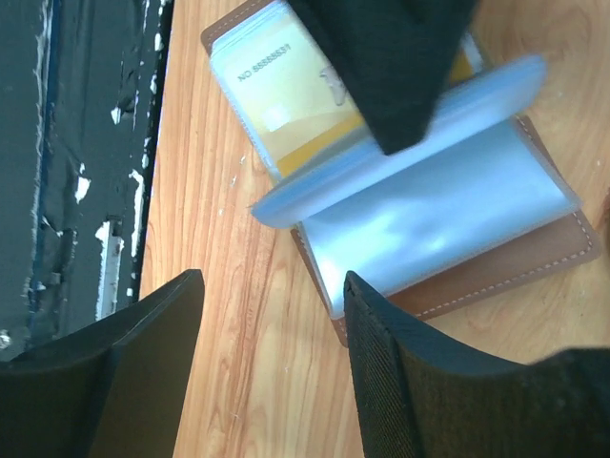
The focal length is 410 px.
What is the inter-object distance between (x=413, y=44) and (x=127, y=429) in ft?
0.344

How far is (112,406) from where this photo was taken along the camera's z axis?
72 millimetres

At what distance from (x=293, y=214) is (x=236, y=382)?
112 mm

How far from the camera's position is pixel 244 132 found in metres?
0.192

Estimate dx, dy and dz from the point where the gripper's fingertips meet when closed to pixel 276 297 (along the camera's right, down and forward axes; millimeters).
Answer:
(-1, 14, 51)

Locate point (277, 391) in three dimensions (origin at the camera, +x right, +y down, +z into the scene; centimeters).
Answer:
(-1.4, 8.2, 20.6)

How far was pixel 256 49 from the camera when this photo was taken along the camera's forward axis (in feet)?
0.540

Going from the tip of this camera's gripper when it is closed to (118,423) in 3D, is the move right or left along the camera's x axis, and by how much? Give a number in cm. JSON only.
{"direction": "left", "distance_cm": 2.2}

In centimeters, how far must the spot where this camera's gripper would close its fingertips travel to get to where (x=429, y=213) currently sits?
6.4

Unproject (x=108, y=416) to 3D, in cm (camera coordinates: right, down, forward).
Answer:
(-3.5, 3.3, 7.1)

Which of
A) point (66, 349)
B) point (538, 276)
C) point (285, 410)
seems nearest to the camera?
point (66, 349)

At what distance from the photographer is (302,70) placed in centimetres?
16.4

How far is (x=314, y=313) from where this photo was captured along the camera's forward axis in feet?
0.644

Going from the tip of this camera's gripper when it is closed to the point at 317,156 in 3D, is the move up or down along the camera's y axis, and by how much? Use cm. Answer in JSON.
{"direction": "up", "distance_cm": 4.5}

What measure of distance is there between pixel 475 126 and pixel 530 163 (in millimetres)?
27

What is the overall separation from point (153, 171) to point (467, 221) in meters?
0.151

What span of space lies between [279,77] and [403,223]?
3.01 inches

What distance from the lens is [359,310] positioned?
0.111m

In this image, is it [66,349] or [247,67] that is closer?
[66,349]

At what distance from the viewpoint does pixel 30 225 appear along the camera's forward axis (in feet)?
0.726

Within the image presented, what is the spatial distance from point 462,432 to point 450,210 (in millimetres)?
105

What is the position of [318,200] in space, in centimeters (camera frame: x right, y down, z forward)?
(0.4, -1.0, 13.9)

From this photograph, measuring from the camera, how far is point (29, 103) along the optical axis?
21.2cm

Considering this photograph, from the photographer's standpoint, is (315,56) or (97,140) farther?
(97,140)

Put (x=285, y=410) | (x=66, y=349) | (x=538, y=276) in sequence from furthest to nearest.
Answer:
(x=285, y=410), (x=538, y=276), (x=66, y=349)

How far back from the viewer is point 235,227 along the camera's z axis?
19.9 cm

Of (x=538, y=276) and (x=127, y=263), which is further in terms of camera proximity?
(x=127, y=263)
